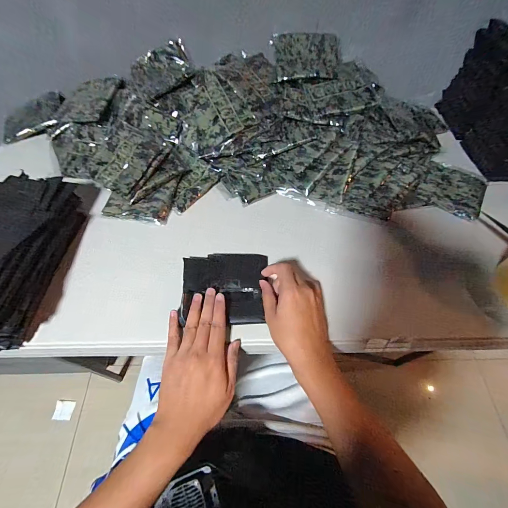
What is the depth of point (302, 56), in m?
0.55
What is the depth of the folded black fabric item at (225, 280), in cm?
43.9
